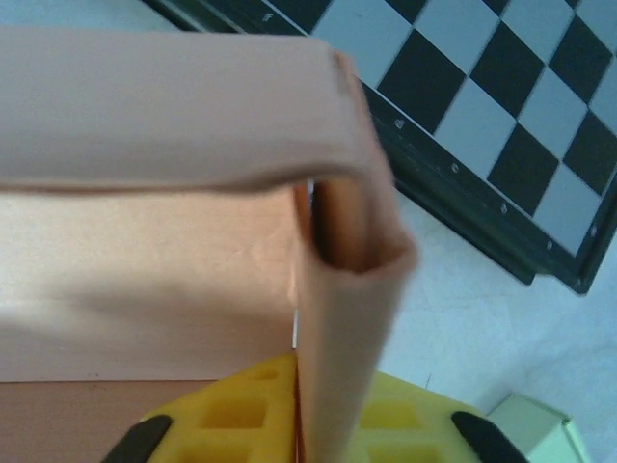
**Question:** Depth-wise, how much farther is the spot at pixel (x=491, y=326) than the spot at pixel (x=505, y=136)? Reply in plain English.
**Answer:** 0.051 m farther.

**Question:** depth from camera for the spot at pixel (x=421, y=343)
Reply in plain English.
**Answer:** The camera is 0.243 m from the spot at pixel (x=421, y=343).

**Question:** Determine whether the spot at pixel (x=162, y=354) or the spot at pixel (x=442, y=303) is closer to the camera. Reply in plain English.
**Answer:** It's the spot at pixel (x=162, y=354).

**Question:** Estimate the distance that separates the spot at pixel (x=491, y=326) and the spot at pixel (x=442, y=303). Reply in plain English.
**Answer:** They're about 0.045 m apart.

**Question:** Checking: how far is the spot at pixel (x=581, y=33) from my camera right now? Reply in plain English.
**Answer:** It's about 0.223 m away.

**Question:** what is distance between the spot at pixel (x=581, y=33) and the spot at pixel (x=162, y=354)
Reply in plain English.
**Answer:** The distance is about 0.281 m.

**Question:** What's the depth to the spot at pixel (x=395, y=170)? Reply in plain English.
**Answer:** Roughly 0.221 m.

